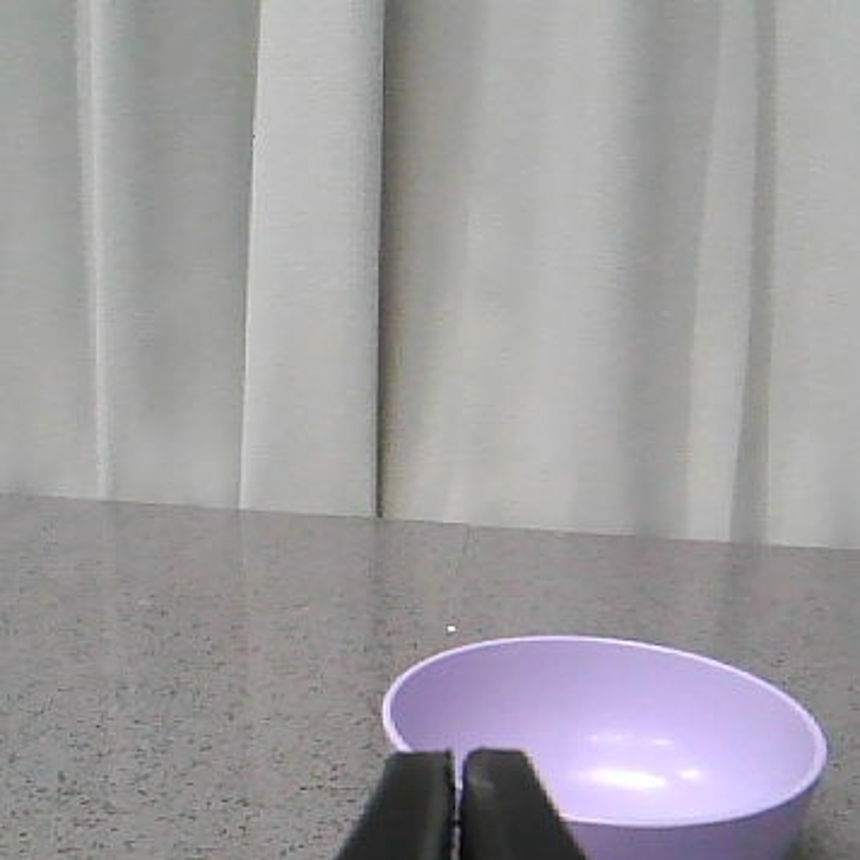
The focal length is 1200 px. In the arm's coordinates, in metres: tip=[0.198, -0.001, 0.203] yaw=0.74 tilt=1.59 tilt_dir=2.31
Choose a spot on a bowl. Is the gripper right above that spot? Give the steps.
Bowl: at (680, 764)
Spot straight below the gripper: below the image
Gap right in the image ≈ 0.079 m
Gap up in the image ≈ 0.256 m
Image right, in the arm's axes = (cos(yaw), sin(yaw)) = (cos(0.74), sin(0.74)) = (0.738, 0.674)
Image up, in the arm's axes = (-sin(yaw), cos(yaw)) = (-0.674, 0.738)
Move = gap right · image right + gap up · image up = 0.079 · (0.738, 0.674) + 0.256 · (-0.674, 0.738) = (-0.114, 0.242) m
Target = tip + move = (0.198, -0.001) + (-0.114, 0.242) = (0.084, 0.241) m
Length of the move = √((-0.114)² + 0.242²) = 0.268 m
Lined up (within 0.02 m)? 0.268 ≥ 0.02, so no
